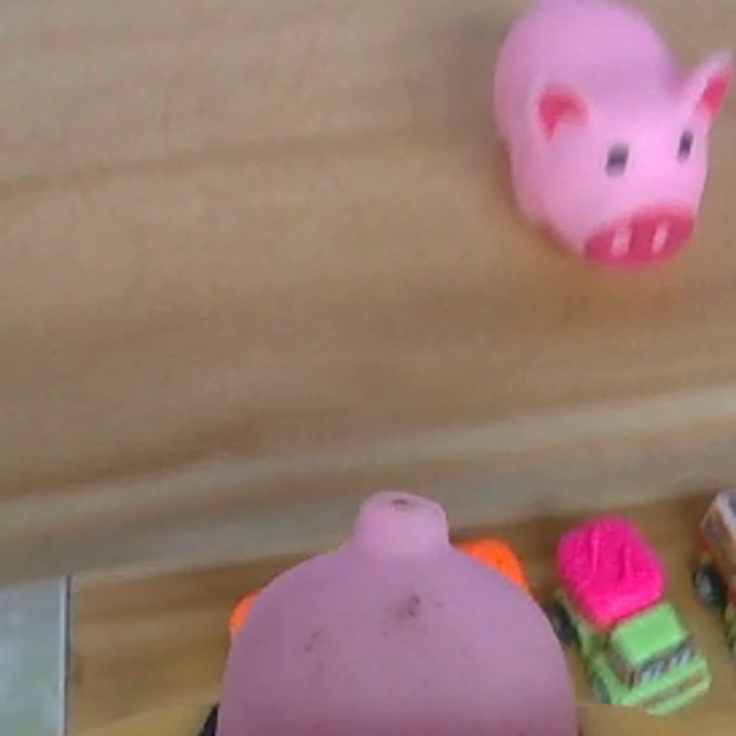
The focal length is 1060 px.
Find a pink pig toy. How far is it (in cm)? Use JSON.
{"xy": [605, 119], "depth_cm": 15.8}
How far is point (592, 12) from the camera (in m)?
0.171
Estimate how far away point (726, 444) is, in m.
0.155
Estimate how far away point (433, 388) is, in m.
0.159
